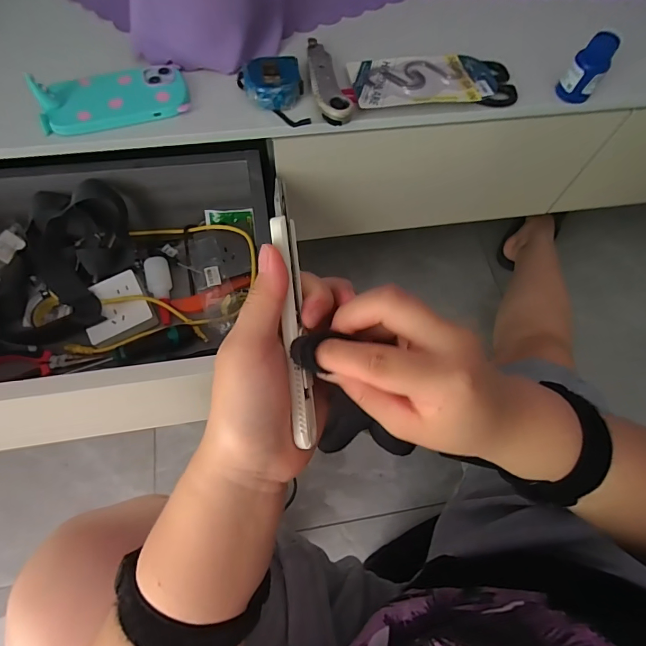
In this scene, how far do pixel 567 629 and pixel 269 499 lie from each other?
15.6cm

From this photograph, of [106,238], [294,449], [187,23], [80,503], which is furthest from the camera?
[80,503]

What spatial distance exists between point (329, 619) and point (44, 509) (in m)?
0.64

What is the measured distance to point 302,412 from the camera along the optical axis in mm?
208

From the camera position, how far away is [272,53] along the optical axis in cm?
51.9

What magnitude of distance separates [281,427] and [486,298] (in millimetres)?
770

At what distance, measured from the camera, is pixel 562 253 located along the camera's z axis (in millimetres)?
1018

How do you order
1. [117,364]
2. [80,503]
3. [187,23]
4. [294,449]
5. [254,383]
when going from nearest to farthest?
[254,383] → [294,449] → [187,23] → [117,364] → [80,503]

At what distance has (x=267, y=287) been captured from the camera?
0.632ft

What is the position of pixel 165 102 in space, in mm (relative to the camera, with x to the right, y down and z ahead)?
(-184, -257, 463)

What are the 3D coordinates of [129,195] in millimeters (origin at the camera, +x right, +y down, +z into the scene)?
(-274, -181, 562)

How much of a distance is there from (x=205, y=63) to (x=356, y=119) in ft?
0.66

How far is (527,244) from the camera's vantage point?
0.86m

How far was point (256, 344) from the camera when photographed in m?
0.19

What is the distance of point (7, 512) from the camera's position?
0.70m

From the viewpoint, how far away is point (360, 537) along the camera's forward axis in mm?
722

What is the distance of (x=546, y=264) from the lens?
0.80 meters

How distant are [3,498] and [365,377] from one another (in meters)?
0.85

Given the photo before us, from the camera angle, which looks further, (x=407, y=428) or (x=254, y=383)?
(x=407, y=428)

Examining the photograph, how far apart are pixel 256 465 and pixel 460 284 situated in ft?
2.65

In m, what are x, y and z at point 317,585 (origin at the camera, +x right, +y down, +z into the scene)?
(-0.004, 0.210, 0.316)

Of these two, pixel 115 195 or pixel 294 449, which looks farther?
pixel 115 195

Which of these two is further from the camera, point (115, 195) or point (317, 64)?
point (115, 195)
